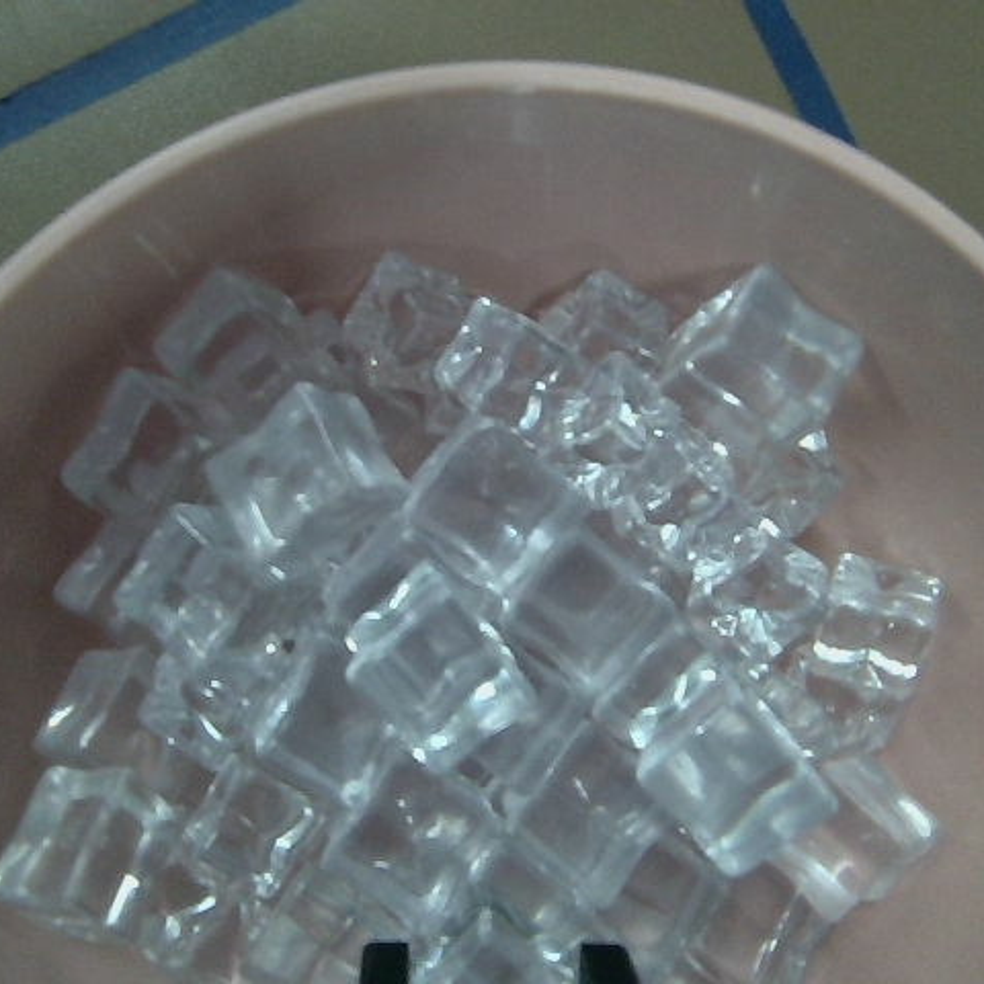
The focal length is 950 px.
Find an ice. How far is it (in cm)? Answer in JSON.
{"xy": [433, 667], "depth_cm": 15.7}
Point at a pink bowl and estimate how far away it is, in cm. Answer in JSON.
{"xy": [519, 175], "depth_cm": 14.9}
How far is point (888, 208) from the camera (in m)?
0.13
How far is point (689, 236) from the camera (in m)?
0.16
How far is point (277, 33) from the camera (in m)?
0.22
